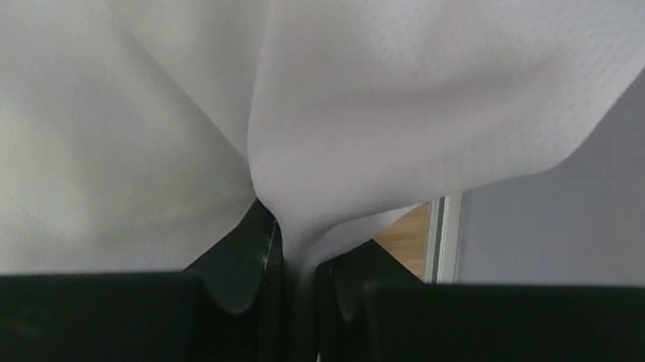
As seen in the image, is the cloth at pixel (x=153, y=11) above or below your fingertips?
In the image, the cloth at pixel (x=153, y=11) is above the fingertips.
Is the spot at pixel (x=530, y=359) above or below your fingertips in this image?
In the image, the spot at pixel (x=530, y=359) is below the fingertips.
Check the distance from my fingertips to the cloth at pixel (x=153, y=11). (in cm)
6cm in a straight line.
